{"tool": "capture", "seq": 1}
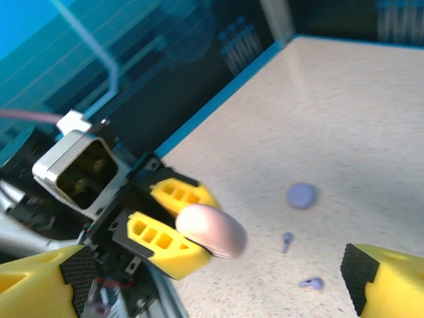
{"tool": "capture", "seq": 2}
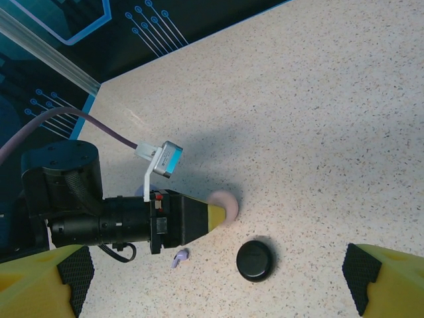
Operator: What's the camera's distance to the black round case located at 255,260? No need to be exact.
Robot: 310 millimeters
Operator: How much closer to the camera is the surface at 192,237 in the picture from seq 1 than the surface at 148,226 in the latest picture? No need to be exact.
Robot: 124 millimeters
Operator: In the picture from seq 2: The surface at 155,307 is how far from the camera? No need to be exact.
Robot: 379 millimeters
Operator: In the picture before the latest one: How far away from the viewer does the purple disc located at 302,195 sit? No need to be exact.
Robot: 451 millimeters
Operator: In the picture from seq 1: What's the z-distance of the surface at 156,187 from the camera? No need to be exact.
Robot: 205 millimeters
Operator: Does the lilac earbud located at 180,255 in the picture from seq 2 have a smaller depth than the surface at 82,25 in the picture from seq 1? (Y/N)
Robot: Y
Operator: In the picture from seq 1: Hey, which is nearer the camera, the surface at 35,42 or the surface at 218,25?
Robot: the surface at 35,42
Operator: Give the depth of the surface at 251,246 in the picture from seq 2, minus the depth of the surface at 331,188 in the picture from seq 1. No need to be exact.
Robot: -131 millimeters
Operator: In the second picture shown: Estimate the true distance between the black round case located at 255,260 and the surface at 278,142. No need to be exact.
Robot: 174 millimeters
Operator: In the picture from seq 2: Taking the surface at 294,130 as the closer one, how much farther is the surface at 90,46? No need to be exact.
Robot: 402 millimeters
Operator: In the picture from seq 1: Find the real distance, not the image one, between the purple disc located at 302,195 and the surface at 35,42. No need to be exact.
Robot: 645 millimeters
